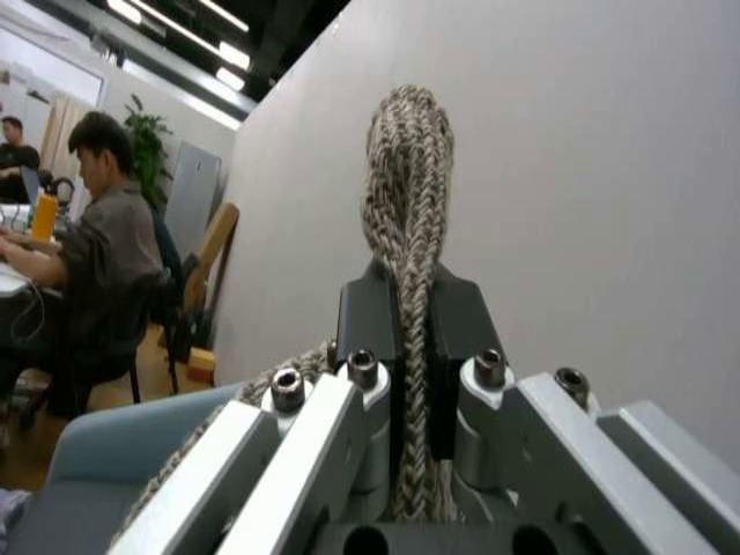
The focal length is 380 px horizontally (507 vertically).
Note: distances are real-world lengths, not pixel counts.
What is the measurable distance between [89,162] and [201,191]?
276.3 cm

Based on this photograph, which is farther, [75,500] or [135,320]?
[135,320]

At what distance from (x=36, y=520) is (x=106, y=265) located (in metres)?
0.779

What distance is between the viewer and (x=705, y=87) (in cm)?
50.2

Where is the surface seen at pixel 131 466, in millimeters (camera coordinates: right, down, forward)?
(-684, 407, 1075)

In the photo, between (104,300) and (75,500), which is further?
(104,300)

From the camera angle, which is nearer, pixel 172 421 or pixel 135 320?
pixel 172 421

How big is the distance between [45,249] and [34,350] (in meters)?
0.284

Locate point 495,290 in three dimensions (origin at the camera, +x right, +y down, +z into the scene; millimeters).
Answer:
(252, 16, 732)

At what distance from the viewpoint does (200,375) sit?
2928 mm

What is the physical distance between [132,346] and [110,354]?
8.9cm

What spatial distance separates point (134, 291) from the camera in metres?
1.555

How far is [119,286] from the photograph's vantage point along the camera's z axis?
149.3 centimetres

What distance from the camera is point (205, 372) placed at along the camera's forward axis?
2.930 meters

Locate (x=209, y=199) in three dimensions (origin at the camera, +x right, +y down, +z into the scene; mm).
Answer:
(-1748, -669, 4158)

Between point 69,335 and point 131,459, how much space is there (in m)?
0.662

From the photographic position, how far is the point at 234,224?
337.1cm

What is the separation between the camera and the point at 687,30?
53.7 centimetres

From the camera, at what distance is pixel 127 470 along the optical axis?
1.072 metres

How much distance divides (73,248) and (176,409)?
680 mm

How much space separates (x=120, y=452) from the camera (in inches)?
42.15
